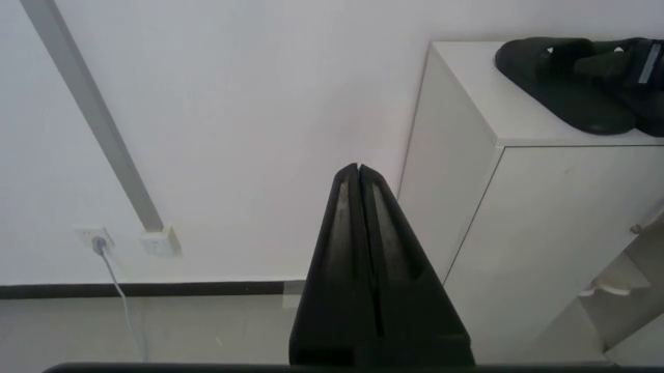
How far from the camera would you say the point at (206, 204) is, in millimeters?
736 millimeters

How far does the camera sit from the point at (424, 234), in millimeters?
573 millimeters

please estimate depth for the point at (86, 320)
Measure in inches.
36 inches

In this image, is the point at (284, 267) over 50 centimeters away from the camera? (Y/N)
Y

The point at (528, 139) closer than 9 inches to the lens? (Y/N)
N

